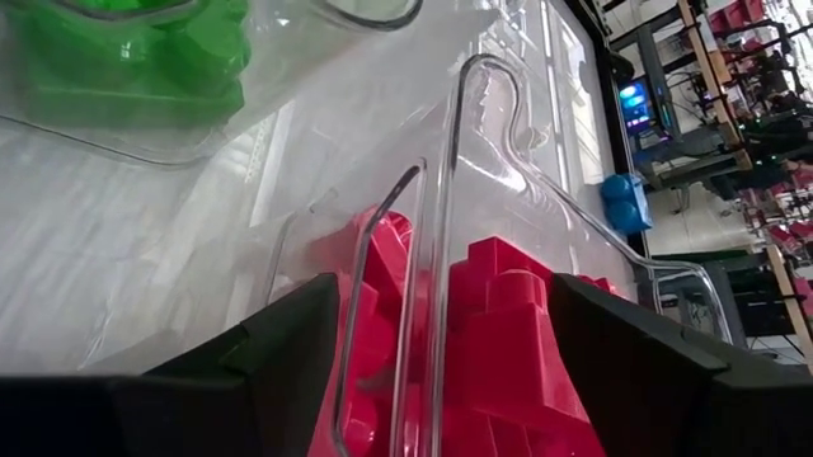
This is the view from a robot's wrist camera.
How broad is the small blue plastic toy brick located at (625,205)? It measures about 4.4cm.
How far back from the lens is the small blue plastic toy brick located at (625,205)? It's roughly 47.1cm from the lens.
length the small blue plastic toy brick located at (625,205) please Looks like 7.2cm.
